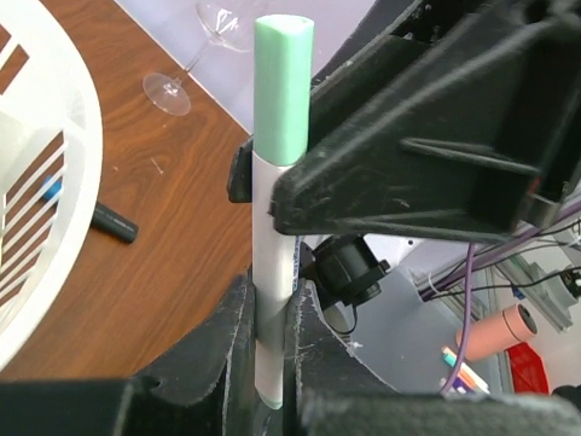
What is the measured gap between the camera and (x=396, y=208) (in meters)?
0.12

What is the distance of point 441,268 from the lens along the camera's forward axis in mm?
899

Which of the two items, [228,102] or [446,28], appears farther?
[228,102]

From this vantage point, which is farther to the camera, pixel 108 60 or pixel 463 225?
pixel 108 60

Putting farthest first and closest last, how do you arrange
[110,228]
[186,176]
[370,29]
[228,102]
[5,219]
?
[228,102] > [186,176] > [110,228] > [5,219] > [370,29]

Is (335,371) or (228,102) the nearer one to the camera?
(335,371)

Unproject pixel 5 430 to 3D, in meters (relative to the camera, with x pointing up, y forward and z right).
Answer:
(-0.014, 0.031, -0.019)

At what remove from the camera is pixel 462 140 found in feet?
0.40

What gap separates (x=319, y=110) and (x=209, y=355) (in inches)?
2.79

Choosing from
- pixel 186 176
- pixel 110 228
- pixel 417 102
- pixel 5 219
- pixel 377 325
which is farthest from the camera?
pixel 377 325

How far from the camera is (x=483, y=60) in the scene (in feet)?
0.36

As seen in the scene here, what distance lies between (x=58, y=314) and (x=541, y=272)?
1.33 metres

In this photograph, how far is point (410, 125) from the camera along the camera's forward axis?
0.11 meters

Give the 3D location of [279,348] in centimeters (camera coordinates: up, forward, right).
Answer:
(-2.4, 8.8, -0.2)

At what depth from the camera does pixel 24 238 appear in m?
0.40

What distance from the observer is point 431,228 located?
0.13 meters

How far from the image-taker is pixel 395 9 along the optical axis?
0.443 ft

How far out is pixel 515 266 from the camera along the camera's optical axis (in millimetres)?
1353

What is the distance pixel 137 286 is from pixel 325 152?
1.413 ft

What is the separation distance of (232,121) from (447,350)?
21.90 inches

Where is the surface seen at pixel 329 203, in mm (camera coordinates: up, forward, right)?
(3, 105, 9)

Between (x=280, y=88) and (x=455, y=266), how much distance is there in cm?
84.2

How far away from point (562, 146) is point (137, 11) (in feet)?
2.69
